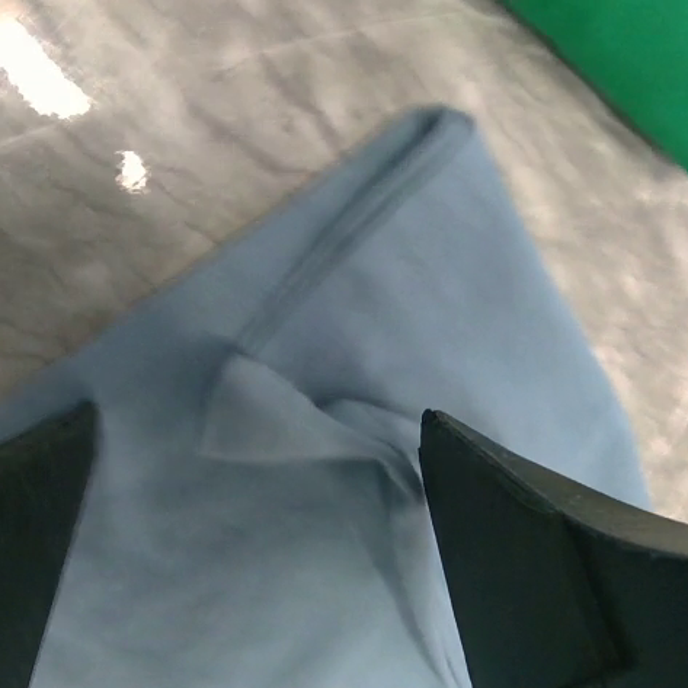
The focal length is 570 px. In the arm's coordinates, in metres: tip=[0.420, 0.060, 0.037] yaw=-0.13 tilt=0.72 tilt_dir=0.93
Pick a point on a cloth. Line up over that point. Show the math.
Cloth: pixel (255, 549)
Where the gripper would land: (232, 398)
Offset right in the picture ≈ 0.008 m
Offset up in the picture ≈ -0.054 m
Picture right, in the arm's axes = (cos(yaw), sin(yaw)) = (cos(-0.13), sin(-0.13)) = (0.992, -0.130)
Picture up, in the arm's axes = (-sin(yaw), cos(yaw)) = (0.130, 0.992)
Move = offset right * picture right + offset up * picture up = 0.008 * (0.992, -0.130) + (-0.054) * (0.130, 0.992) = (0.001, -0.055) m
Target = tip + move = (0.420, 0.060) + (0.001, -0.055) = (0.421, 0.005) m
Distance to move = sqrt(0.001^2 + (-0.055)^2) = 0.055 m
Lined up before the move (within 0.02 m)? 0.055 >= 0.02, so no
